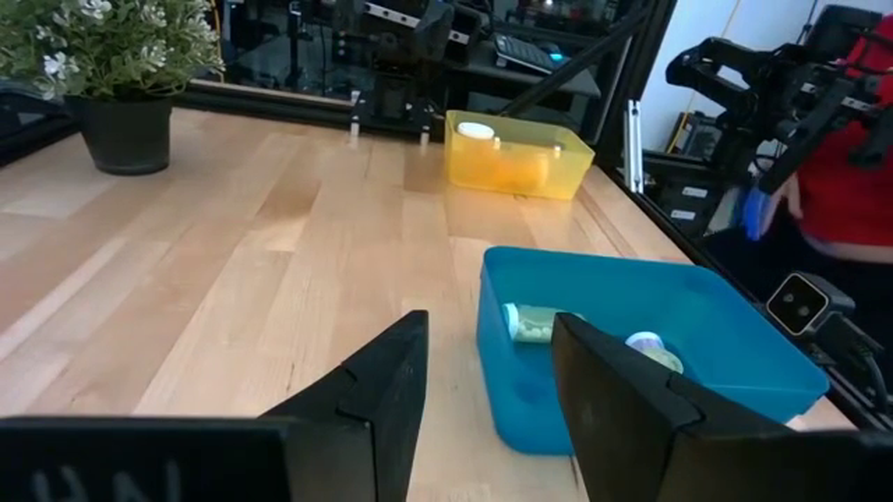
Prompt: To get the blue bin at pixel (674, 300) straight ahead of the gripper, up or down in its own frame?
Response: Move the gripper down.

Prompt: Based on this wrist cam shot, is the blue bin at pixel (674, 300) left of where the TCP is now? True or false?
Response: False.

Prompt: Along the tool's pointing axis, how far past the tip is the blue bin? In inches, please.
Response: 8.9 inches in the pointing direction.

